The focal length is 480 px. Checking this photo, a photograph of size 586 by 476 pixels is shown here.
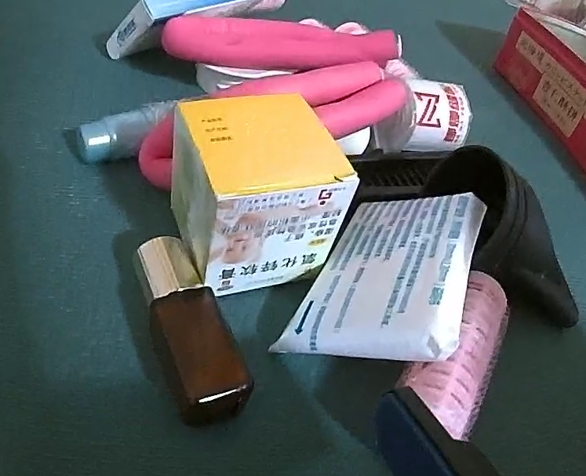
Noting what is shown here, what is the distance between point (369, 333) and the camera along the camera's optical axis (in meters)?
0.14

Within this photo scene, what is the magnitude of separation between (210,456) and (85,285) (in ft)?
0.24

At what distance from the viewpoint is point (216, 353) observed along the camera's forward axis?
132mm

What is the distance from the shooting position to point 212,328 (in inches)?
5.36

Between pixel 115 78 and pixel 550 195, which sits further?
pixel 550 195

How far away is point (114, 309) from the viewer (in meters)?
0.15

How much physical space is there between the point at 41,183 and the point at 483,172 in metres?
0.18

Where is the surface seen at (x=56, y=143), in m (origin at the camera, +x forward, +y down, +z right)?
(0.198, -0.044, -0.106)

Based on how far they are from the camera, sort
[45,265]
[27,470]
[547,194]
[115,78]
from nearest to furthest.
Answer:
1. [27,470]
2. [45,265]
3. [115,78]
4. [547,194]

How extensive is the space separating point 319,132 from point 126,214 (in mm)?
83

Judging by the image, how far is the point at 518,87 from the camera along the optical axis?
1.144 feet

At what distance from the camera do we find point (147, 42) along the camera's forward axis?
0.784 feet

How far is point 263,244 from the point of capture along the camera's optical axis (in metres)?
0.15

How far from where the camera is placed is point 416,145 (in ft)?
0.74

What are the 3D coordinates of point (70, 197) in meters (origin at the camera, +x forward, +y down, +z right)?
(0.179, -0.017, -0.088)

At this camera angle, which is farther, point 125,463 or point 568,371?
point 568,371

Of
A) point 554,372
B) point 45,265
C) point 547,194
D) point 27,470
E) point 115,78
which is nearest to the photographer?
point 27,470

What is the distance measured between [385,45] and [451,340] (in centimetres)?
14.5

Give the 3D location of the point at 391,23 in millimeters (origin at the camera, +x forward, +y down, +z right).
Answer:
(372, -175, 90)

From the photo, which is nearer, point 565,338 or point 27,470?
point 27,470

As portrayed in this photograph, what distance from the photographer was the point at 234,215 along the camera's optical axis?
130 mm

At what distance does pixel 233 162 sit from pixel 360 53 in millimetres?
118

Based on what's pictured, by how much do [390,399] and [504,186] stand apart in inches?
3.90
